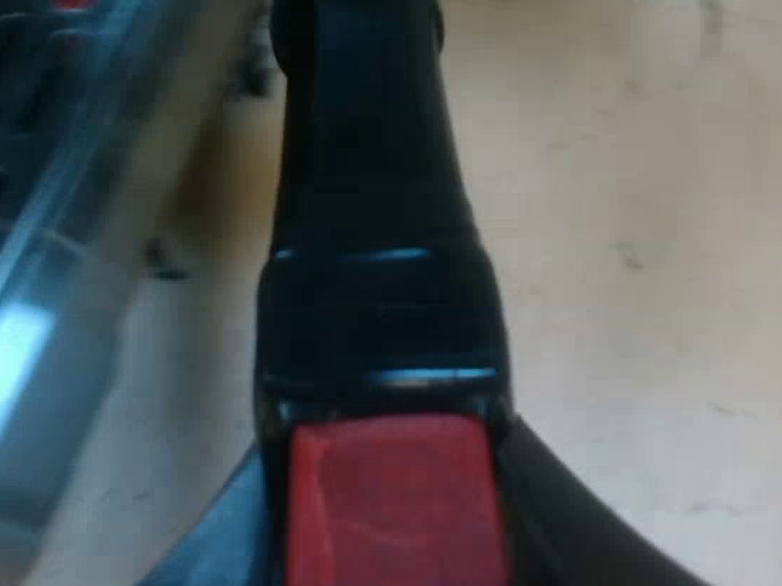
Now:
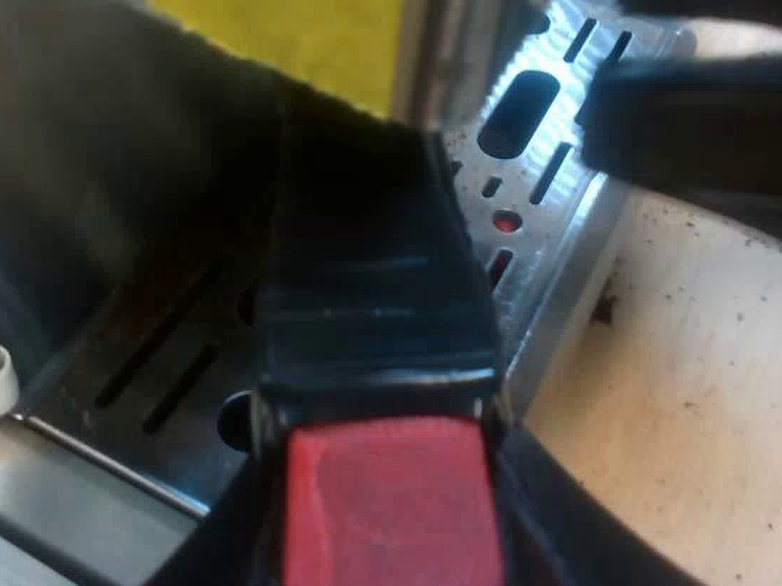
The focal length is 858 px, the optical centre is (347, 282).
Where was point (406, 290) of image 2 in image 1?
moved
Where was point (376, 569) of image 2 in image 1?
moved
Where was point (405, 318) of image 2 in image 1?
moved
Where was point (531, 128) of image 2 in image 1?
out of view
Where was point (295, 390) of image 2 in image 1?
moved
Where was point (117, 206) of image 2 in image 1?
out of view
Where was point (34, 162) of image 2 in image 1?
out of view
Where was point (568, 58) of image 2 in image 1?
out of view
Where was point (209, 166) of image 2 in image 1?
out of view
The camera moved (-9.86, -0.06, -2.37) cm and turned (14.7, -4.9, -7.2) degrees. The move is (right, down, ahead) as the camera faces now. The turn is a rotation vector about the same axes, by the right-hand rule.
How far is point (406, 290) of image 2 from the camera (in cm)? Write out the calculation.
Match in image 1: it moved, so can't triangulate
Estimated depth ≈ 9.9 cm
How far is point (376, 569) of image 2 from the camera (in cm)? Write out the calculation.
Match in image 1: it moved, so can't triangulate
Estimated depth ≈ 8.5 cm
